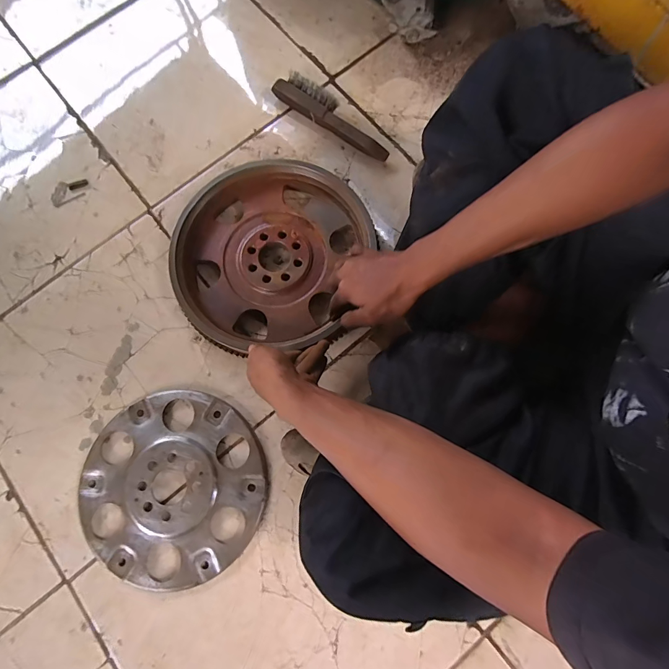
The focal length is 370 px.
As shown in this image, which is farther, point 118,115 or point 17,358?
point 118,115

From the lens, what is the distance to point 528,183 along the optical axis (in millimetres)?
332

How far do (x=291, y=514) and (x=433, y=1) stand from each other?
886 mm

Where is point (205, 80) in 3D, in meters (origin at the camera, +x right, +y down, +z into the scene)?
(-0.238, -0.470, 0.675)

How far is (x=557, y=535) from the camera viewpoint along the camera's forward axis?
0.23 metres

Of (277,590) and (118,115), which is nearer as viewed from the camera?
(277,590)

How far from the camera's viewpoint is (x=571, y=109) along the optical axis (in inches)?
14.60

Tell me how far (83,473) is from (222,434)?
21.1 centimetres

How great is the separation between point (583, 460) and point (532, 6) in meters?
0.82

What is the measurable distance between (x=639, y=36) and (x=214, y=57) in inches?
26.66

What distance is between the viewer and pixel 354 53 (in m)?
0.68

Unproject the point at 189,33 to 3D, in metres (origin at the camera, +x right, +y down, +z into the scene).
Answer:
(-0.269, -0.560, 0.679)

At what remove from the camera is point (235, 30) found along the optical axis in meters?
0.69

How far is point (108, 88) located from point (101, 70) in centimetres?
3.6

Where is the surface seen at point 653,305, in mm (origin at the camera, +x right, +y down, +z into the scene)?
(273, -25, 313)

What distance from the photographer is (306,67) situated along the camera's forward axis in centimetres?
67.5

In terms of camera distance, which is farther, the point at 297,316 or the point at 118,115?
the point at 118,115

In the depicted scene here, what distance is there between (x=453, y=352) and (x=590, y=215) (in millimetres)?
182

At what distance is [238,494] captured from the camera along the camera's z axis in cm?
51.9

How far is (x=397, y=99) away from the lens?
66.3 cm

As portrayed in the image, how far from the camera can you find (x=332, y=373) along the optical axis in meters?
0.56

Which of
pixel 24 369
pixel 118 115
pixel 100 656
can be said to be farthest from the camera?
pixel 118 115

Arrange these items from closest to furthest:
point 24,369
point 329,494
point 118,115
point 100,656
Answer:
1. point 329,494
2. point 100,656
3. point 24,369
4. point 118,115
